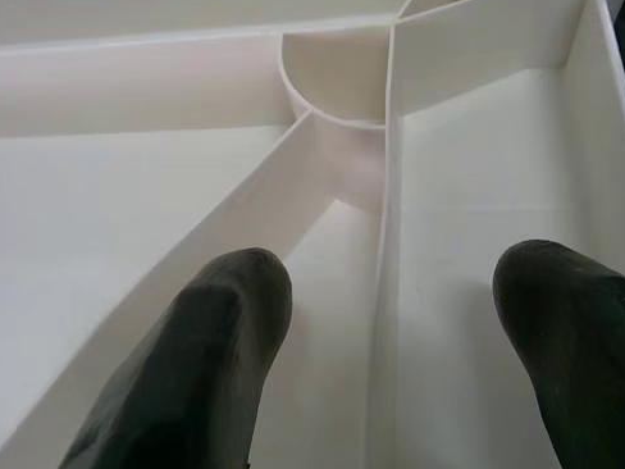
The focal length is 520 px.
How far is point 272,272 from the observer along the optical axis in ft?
0.320

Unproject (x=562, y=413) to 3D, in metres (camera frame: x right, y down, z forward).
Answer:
(0.036, 0.026, 0.073)

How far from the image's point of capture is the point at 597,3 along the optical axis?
128 mm

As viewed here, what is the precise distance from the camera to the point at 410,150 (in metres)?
0.155

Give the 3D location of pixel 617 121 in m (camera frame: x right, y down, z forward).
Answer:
(0.075, -0.028, 0.121)

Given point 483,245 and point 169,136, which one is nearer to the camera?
point 483,245

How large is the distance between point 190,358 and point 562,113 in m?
0.132

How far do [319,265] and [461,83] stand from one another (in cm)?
7.2

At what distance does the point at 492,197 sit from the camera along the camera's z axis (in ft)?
0.465

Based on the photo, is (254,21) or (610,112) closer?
(610,112)

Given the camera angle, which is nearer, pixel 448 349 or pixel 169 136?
pixel 448 349

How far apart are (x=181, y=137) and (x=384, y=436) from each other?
0.122 meters

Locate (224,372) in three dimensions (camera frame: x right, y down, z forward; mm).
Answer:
(-11, 17, 65)

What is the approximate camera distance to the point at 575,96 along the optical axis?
14.5cm

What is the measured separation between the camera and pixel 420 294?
4.86 inches

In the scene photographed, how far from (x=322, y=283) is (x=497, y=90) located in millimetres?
82

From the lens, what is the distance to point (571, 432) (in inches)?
2.78

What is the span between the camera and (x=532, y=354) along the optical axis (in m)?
0.085

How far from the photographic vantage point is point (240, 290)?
0.078 metres

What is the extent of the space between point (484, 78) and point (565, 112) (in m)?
0.026

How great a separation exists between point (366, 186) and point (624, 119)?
0.069 metres
